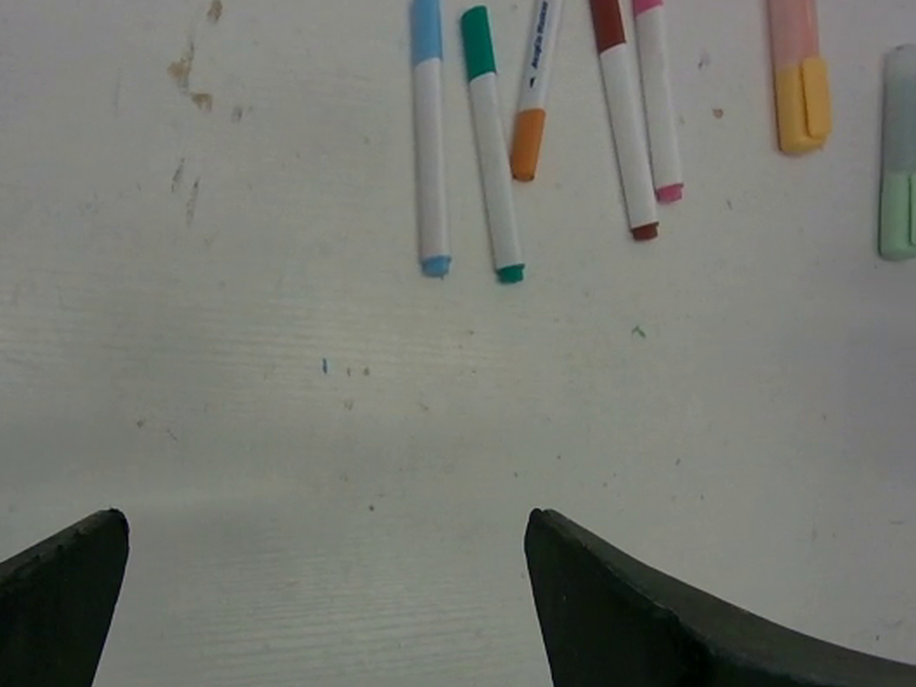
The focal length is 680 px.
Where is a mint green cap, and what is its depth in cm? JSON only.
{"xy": [474, 19], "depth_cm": 30.0}
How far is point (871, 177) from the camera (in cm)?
37.9
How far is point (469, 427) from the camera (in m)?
0.307
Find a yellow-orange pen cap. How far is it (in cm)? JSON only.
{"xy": [528, 122], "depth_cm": 30.7}
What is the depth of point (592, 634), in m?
0.108
